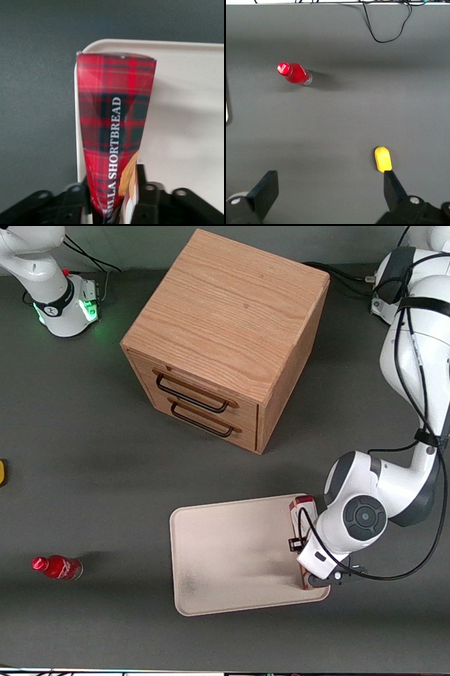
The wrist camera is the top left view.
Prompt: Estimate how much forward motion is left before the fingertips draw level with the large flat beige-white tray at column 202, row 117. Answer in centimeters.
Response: 5.6 cm in the pointing direction.

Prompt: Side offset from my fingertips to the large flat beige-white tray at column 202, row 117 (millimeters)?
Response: That's 98 mm right.

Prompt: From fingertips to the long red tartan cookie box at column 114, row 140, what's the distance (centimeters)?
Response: Approximately 7.6 cm.

